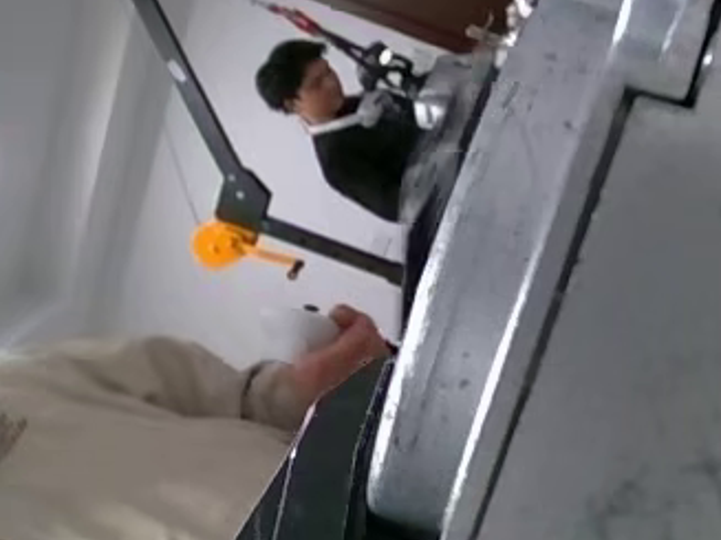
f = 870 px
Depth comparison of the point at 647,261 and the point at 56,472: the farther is the point at 56,472.
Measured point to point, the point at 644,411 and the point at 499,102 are 1.0 inches apart.
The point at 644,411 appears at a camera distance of 2.1 inches.
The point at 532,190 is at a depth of 2.5 inches.
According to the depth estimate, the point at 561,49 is 2.6 inches from the camera.
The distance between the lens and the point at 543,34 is 2.6 inches.
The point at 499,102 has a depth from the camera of 2.6 inches.
